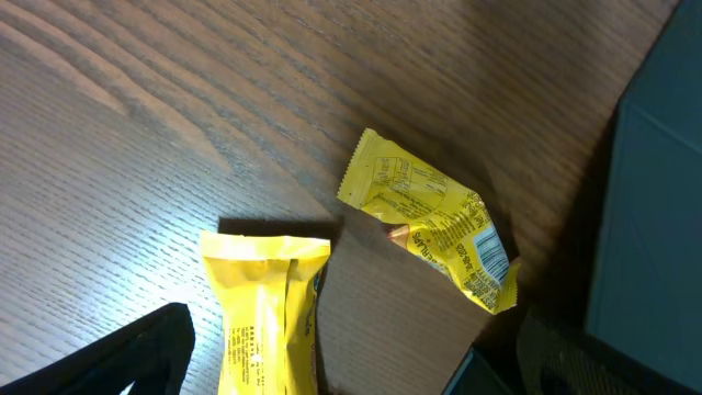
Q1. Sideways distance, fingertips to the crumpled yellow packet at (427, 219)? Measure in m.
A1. 0.037m to the right

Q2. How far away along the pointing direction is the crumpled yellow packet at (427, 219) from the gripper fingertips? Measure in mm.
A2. 82mm

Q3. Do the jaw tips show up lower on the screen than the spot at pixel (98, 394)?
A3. no

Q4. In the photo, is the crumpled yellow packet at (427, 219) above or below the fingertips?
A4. above

